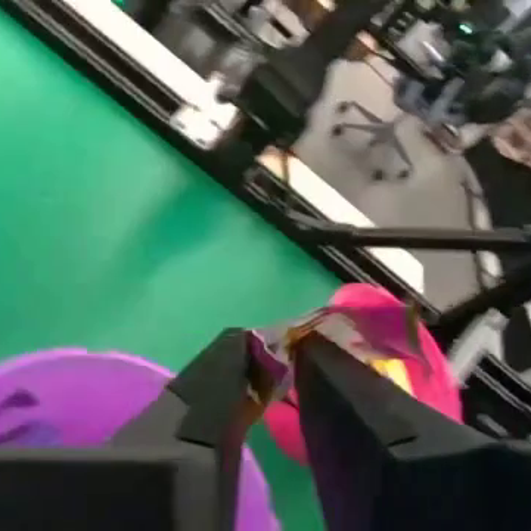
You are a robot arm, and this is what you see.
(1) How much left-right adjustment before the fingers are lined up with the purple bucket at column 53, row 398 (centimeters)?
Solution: 10.1 centimeters left
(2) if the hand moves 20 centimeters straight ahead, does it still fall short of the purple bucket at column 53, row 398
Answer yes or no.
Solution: no
